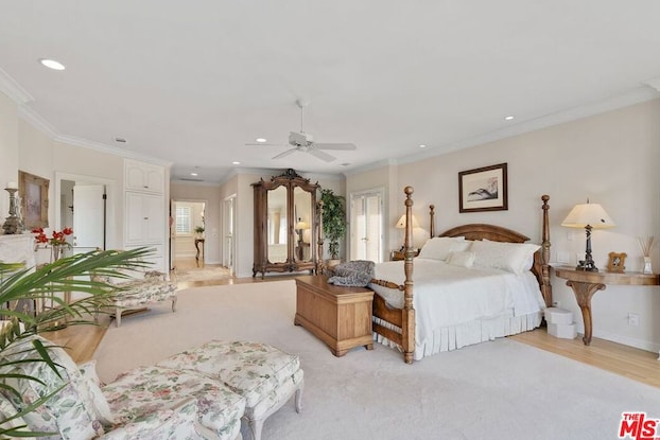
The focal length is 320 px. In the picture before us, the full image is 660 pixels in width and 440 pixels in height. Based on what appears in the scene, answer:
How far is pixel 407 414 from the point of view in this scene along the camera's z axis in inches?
83.7

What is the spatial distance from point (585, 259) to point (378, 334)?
243 centimetres

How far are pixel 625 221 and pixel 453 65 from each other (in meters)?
2.49

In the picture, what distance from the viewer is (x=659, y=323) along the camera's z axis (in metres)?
3.09

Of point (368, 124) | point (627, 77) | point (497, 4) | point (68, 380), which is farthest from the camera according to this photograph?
point (368, 124)

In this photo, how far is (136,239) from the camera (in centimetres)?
609

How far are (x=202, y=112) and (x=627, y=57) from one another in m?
4.07

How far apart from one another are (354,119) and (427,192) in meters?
2.46

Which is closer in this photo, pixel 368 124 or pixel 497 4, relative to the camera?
pixel 497 4

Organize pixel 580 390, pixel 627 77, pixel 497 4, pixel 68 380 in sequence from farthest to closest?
pixel 627 77 → pixel 580 390 → pixel 497 4 → pixel 68 380

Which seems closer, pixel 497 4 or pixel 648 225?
pixel 497 4

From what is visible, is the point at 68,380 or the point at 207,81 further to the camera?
the point at 207,81

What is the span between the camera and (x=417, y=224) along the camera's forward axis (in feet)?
19.9

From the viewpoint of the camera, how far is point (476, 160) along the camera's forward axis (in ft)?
16.3

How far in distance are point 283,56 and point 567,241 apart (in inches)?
148

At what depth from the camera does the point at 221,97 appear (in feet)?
10.9

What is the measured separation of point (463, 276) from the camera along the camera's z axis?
3.53 meters

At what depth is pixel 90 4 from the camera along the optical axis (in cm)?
196

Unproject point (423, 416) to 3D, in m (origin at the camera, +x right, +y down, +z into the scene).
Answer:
(0.61, 1.28, 2.11)

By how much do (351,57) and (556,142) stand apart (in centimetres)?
296

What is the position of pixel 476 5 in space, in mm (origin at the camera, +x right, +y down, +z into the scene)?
(891, -1300, 1967)

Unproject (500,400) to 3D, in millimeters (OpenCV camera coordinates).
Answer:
(1207, 1279, 2283)

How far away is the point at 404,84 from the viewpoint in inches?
120
